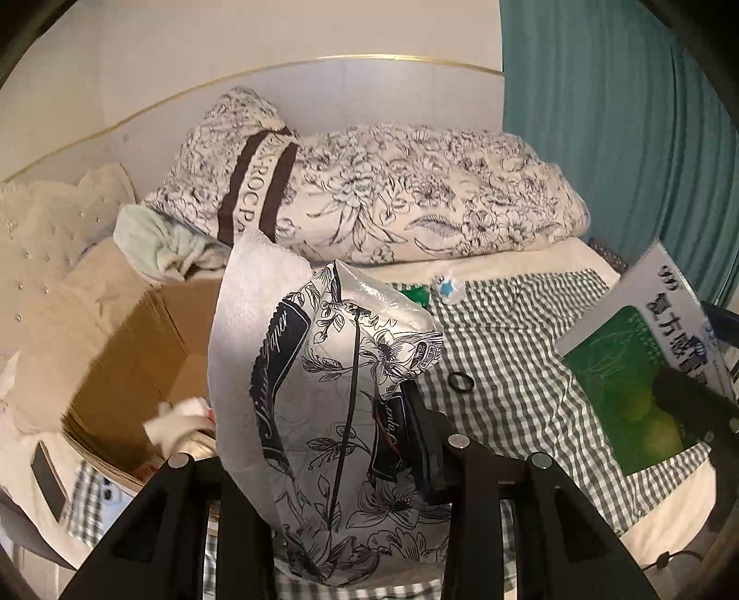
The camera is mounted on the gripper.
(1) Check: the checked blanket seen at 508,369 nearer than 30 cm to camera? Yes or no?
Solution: no
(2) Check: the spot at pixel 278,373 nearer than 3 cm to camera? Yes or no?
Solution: no
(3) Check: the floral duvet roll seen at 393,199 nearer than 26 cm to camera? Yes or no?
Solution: no
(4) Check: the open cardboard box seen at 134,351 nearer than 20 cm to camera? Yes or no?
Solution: no
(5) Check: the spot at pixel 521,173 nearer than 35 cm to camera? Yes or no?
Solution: no
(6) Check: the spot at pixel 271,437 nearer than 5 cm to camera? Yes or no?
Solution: no
